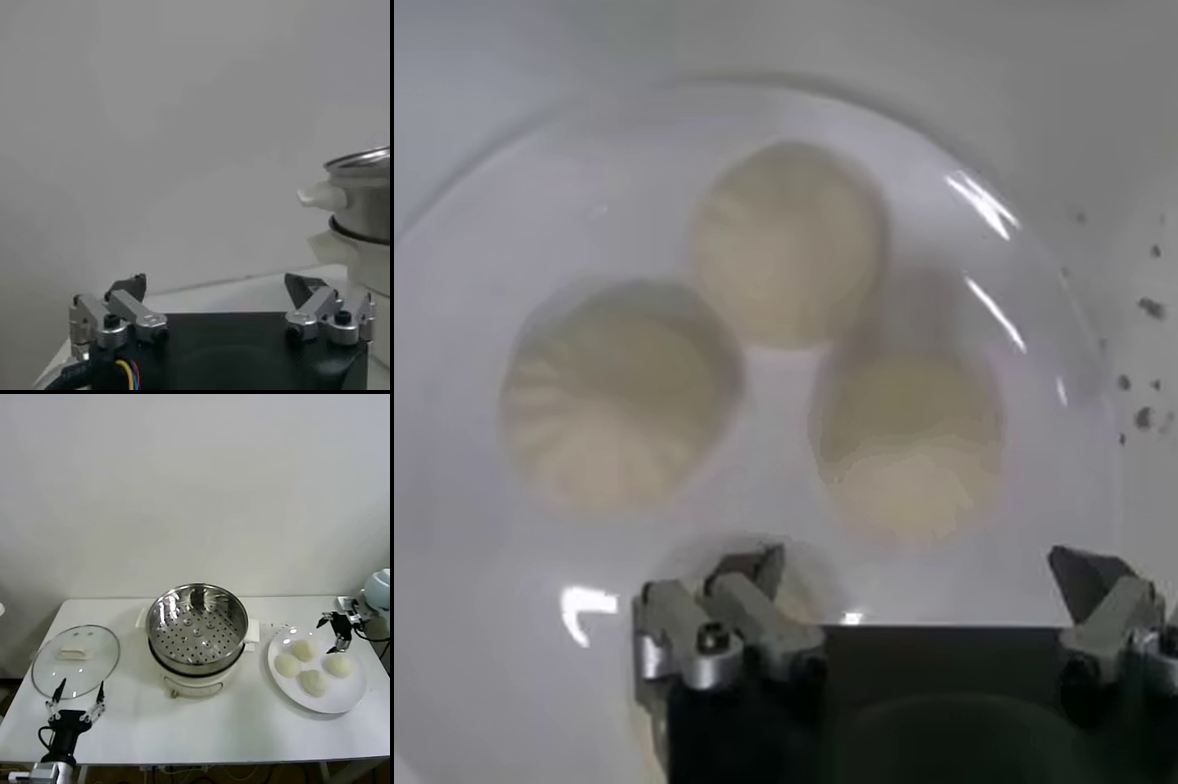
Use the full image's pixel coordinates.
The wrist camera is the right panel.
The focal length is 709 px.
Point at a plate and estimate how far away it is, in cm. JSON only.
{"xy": [414, 408], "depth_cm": 26.4}
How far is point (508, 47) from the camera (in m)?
0.296
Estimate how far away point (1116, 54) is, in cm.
35.4
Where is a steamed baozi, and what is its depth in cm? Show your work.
Location: (785, 242)
Edges: (740, 335), (835, 154)
Apparent size = √((835 − 740)² + (335 − 154)²) = 204 px
True size ≈ 8.8 cm
Depth = focal length × true size ÷ apparent size = 709 × 8.8 ÷ 204 = 30.6 cm
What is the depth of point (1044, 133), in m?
0.342
